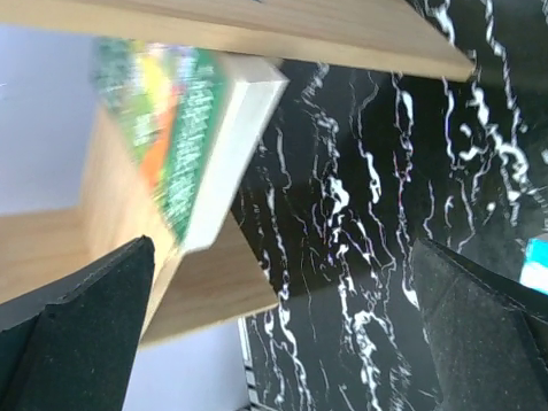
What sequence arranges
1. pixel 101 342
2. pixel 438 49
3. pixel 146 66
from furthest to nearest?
pixel 438 49 → pixel 146 66 → pixel 101 342

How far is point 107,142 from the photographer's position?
45.3 centimetres

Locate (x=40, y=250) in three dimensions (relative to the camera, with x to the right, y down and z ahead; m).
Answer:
(-0.263, 0.051, 0.514)

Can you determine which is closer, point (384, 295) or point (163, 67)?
point (163, 67)

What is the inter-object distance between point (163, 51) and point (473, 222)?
0.934 ft

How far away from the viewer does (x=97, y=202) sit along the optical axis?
49.8cm

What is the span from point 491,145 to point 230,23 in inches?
9.84

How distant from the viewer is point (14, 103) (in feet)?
1.960

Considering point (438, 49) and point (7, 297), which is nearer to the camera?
point (438, 49)

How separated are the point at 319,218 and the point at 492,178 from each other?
21.4 cm

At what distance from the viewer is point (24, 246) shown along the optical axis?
1.672 ft

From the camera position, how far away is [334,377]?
1.790ft

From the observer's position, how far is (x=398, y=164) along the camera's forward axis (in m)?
0.437

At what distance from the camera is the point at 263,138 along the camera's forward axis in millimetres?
602

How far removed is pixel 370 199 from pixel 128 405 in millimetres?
466

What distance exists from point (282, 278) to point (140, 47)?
1.233 feet

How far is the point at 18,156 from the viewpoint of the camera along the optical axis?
602 mm

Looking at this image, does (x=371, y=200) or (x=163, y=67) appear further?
(x=371, y=200)

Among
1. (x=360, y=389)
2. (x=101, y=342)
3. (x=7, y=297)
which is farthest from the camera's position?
(x=360, y=389)

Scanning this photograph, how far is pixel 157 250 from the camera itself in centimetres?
38.1

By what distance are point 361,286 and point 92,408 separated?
41.4cm

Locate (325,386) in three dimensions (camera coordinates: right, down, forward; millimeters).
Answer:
(65, 224, 561)

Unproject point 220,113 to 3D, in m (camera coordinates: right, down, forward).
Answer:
(-0.028, -0.048, 0.231)
